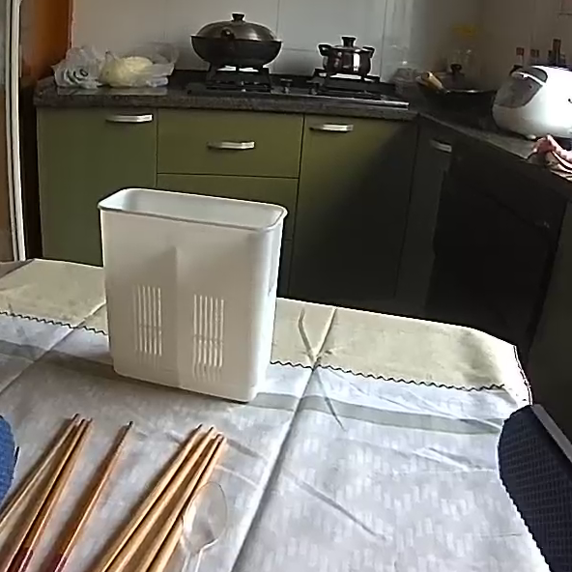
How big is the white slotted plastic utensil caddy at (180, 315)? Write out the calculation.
Physical size ≈ 16.4 cm
Edge pixels: (173, 385), (194, 194)
Size in the image = sqrt((194 - 173)^2 + (385 - 194)^2) = 192 px
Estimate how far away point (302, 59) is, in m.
2.340
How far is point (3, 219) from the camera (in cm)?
165.2
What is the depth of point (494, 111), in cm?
164.5
